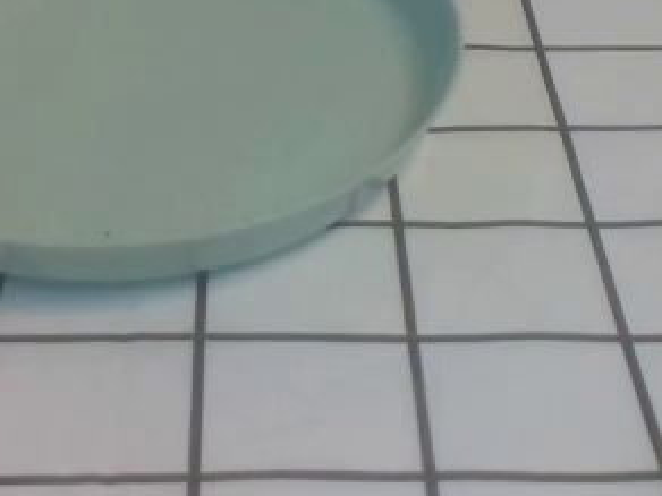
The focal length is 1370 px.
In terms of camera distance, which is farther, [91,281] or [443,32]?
[443,32]

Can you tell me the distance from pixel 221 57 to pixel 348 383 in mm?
131

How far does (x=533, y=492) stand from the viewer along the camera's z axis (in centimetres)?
28.3

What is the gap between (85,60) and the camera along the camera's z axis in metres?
0.393

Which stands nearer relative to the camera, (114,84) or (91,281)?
(91,281)

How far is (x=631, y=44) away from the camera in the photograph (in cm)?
41.7

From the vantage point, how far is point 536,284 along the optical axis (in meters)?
0.331

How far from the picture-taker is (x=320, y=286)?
32.8 cm

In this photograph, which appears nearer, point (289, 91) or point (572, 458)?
point (572, 458)

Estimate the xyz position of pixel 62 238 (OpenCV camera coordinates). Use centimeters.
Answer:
(-6.5, -0.2, 33.2)

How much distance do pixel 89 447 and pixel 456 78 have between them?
0.147 m

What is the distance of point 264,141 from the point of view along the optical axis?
0.366m

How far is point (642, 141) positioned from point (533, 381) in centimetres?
10.1

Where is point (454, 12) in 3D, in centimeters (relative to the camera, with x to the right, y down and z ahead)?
(3.5, -6.7, 39.1)

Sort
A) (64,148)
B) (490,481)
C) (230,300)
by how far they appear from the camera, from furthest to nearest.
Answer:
(64,148) → (230,300) → (490,481)

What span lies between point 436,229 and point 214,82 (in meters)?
0.083

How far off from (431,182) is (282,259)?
5.1 cm

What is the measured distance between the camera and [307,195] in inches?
13.73

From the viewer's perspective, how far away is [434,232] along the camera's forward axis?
0.345 meters

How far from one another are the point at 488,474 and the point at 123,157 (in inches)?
5.27

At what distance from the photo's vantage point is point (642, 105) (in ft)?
1.285

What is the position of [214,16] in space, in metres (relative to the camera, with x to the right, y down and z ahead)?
(-0.035, -0.070, 0.412)

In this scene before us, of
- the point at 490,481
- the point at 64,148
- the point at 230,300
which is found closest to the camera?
the point at 490,481
